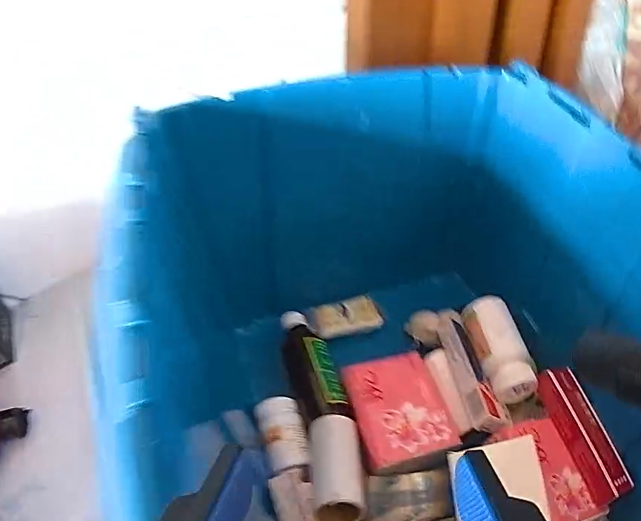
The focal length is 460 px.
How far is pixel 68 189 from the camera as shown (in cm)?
56.6

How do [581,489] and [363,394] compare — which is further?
[363,394]

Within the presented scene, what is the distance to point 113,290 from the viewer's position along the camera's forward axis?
0.666ft

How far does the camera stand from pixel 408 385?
1.442 feet

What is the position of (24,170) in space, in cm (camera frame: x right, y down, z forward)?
(-39.4, -13.6, 50.9)

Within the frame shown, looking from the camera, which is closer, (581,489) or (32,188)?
(581,489)

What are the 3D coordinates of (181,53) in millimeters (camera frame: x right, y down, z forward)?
(-185, -281, 545)

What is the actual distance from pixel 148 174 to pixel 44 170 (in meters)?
0.349

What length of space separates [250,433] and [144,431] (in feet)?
0.938

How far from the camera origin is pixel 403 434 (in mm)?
399

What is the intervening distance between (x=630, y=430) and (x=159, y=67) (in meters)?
0.677

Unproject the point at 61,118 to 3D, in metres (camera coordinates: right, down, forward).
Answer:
(-0.334, -0.196, 0.504)

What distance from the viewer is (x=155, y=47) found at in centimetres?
52.2

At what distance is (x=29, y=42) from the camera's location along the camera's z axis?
16.59 inches

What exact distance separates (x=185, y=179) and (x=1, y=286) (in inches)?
15.73

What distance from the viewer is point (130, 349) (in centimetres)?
17.7

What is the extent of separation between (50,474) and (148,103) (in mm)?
473

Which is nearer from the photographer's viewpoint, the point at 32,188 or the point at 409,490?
the point at 409,490

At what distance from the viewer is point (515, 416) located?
0.403m

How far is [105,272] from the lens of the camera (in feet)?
0.717

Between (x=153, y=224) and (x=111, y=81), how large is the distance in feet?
1.197
